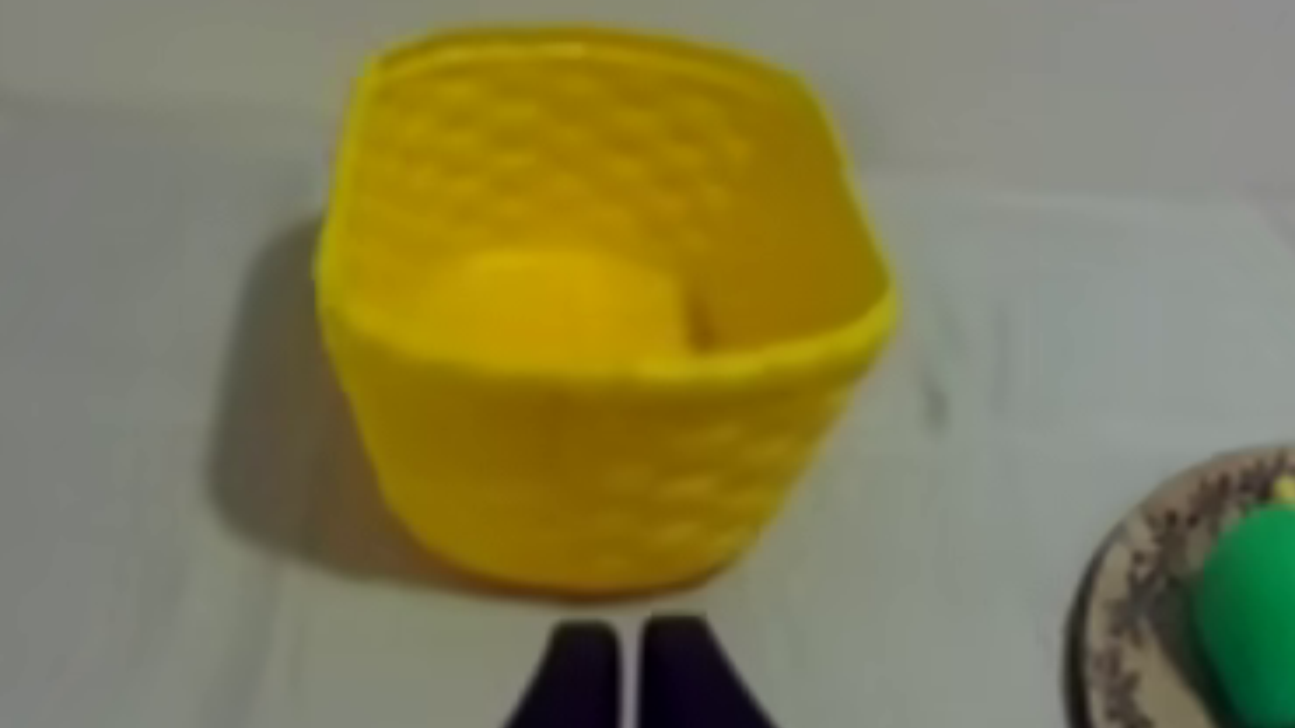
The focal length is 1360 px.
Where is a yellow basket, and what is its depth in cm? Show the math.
Location: (589, 435)
Edges: (316, 265), (872, 358)
Apparent span = √((872 - 316)² + (358 - 265)²) = 564 px
True span ≈ 17.9 cm
Depth = focal length · true span / apparent span = 1360 · 17.9 / 564 = 43.2 cm
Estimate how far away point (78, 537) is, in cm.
47.6
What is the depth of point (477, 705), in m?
0.440
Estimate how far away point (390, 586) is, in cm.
47.6
